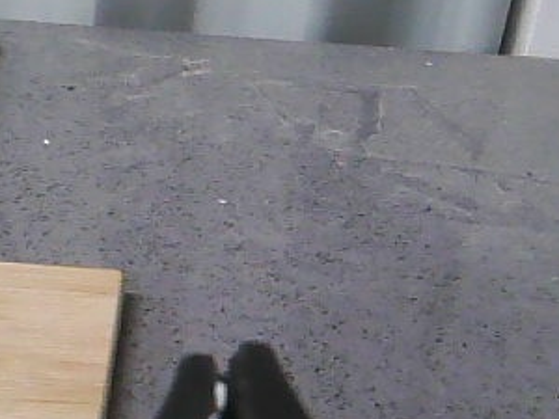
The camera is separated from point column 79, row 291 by thirty-nine centimetres.
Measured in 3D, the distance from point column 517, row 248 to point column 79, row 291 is twenty-three centimetres.
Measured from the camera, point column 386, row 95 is sixty-four centimetres away.
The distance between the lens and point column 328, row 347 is forty-one centimetres.
